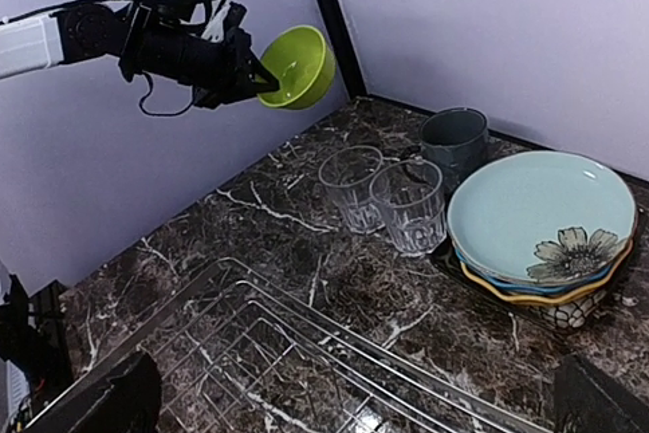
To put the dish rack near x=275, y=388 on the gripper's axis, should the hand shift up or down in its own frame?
Down
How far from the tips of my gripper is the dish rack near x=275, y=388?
About 40 centimetres
